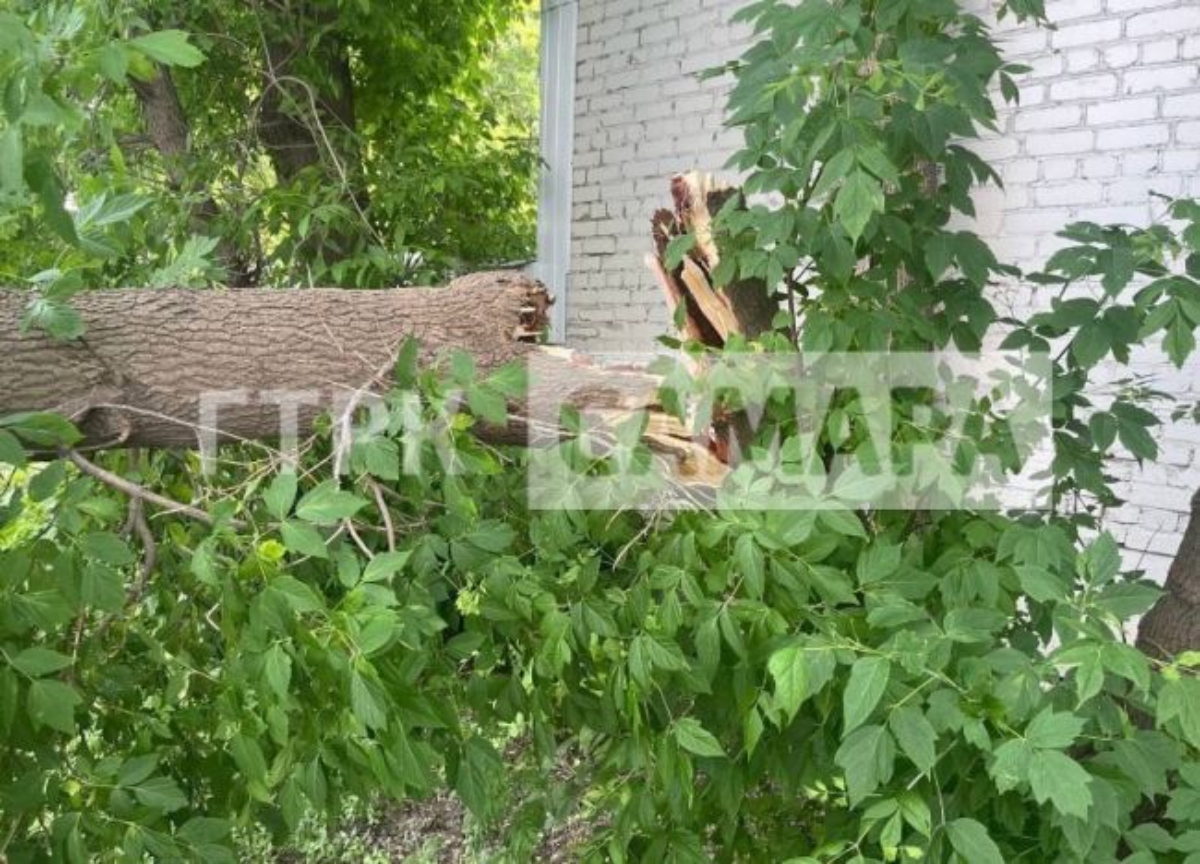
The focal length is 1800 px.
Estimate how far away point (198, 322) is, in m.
3.947
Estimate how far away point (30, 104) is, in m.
3.091
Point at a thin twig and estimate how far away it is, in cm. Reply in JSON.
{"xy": [139, 490], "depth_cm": 366.9}
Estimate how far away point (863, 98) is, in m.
3.845
